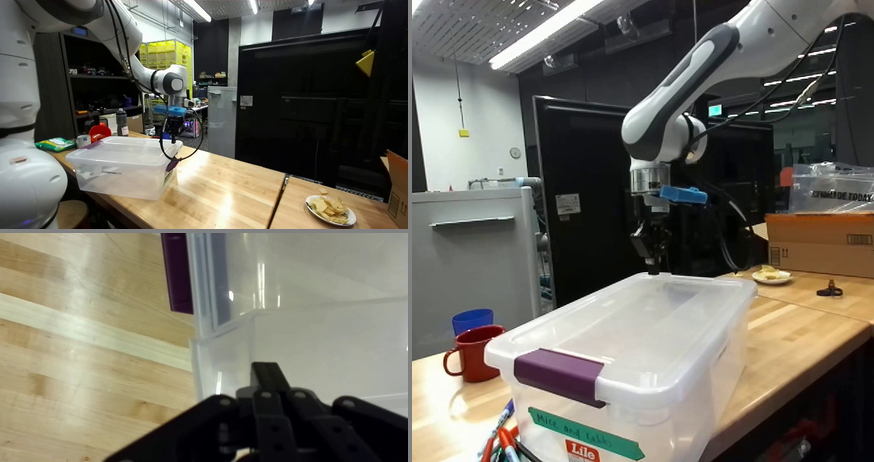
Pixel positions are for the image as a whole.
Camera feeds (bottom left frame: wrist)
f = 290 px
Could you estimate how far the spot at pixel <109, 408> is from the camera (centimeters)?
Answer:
35.0 centimeters
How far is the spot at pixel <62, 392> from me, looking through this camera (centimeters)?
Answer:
34.2 centimeters
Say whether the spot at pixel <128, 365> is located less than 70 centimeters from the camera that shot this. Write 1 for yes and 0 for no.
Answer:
1
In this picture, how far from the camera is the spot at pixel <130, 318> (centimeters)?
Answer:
31.9 centimeters
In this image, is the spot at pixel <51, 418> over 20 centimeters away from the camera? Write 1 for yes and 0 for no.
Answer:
1
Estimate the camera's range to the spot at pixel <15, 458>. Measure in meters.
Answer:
0.364 meters
